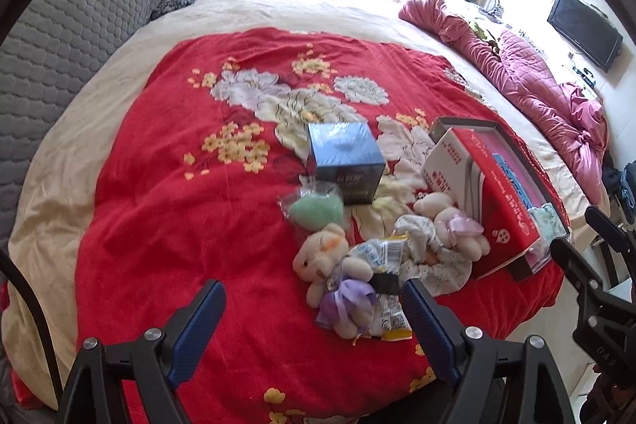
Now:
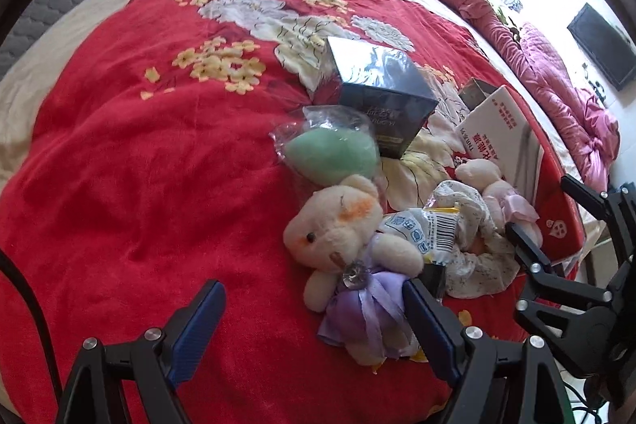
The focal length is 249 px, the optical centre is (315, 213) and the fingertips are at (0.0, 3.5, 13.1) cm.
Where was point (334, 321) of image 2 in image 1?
[323, 311]
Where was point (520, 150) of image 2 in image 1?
[465, 180]
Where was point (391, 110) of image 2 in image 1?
[354, 175]
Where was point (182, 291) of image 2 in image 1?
[233, 301]
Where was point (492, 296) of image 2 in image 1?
[449, 295]
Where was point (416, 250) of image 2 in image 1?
[368, 265]
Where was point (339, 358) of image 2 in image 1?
[329, 335]
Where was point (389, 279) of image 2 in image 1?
[350, 283]
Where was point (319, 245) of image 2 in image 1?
[310, 267]
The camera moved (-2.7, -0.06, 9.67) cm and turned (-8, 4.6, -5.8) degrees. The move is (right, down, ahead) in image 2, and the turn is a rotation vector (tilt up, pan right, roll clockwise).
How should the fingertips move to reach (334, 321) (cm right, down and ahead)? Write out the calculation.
Same point in image 1: (323, 311)
Lens distortion: small
Corrected for the turn = (323, 311) rotated by (8, -4.6, 5.8) degrees = (295, 272)
Disparity in y = 272 − 321 = -49 px
Pixels from centre = 272 − 213 = 59 px
Depth = (focal length × move down − pixels from centre × move ahead) ÷ disparity = (249 × (-0.06) − 59 × 9.67) ÷ (-49) = (-14.94 − 570.53) ÷ (-49) = -585.47 ÷ (-49) = 11.9 cm
Right of the camera ≈ 1.0 cm
Down from the camera ≈ 5.5 cm
Offset = (right, down, depth) − fingertips = (1.0, 5.5, 11.9) − (0.0, 3.5, 13.1) = (1.0, 2.0, -1.2) cm
Would closing now pinch that exact spot? maybe
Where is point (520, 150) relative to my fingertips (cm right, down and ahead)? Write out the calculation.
Same point in image 1: (465, 180)
Lens distortion: too large to triangulate
Depth ≈ 17.0 cm
Right of the camera ≈ 19.4 cm
Down from the camera ≈ -6.0 cm
Offset = (right, down, depth) − fingertips = (19.4, -6.0, 17.0) − (0.0, 3.5, 13.1) = (19.4, -9.5, 3.9) cm
Would closing now pinch that exact spot? no
